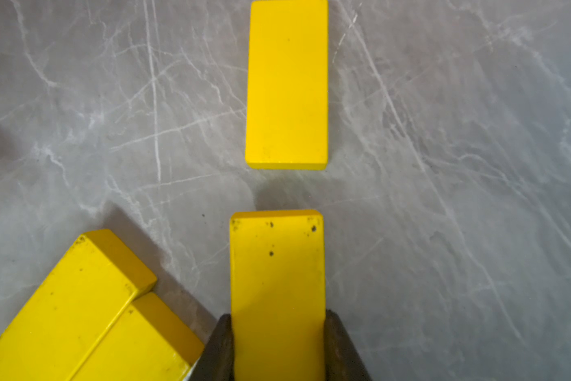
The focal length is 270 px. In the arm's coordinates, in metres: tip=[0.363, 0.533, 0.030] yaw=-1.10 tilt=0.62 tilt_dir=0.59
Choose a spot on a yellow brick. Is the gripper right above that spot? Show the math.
Yellow brick: pixel (276, 273)
Going straight down, the gripper lands at: (283, 329)
Gap right in the image ≈ -0.002 m
Gap up in the image ≈ 0.019 m
Image right, in the arm's axes = (cos(yaw), sin(yaw)) = (cos(-1.10), sin(-1.10)) = (0.454, -0.891)
Image up, in the arm's axes = (-sin(yaw), cos(yaw)) = (0.891, 0.454)
Move = gap right · image right + gap up · image up = -0.002 · (0.454, -0.891) + 0.019 · (0.891, 0.454) = (0.016, 0.010) m
New position = tip + move = (0.363, 0.533) + (0.016, 0.010) = (0.379, 0.543) m
Distance to move = √(0.016² + 0.010²) = 0.019 m
Lined up (within 0.02 m)? 0.019 < 0.02, so yes
